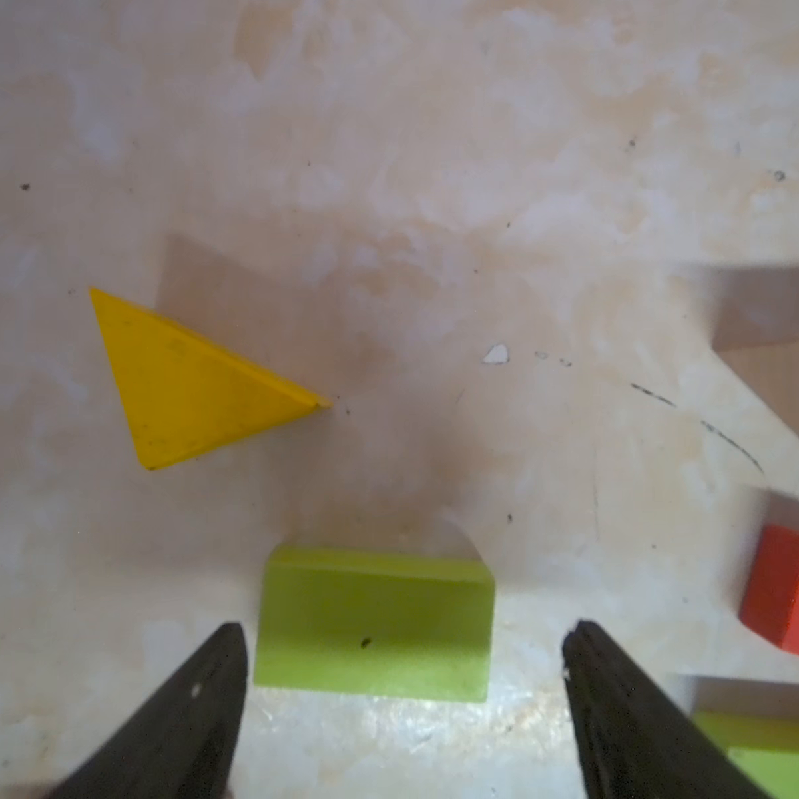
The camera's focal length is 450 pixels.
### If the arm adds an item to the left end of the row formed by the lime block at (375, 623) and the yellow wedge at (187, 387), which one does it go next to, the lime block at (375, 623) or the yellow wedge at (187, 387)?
The yellow wedge.

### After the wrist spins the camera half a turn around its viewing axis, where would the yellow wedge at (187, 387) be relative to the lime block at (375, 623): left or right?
Right.

